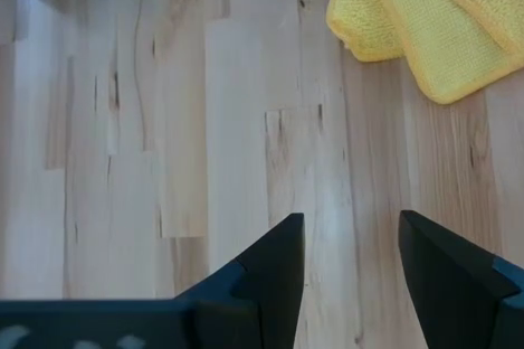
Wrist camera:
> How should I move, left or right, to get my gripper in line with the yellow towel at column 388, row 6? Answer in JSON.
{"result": "right"}
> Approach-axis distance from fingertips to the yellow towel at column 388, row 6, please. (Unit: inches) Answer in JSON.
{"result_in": 4.6}
